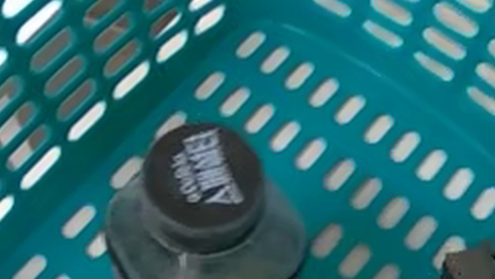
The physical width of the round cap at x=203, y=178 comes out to 38 mm.
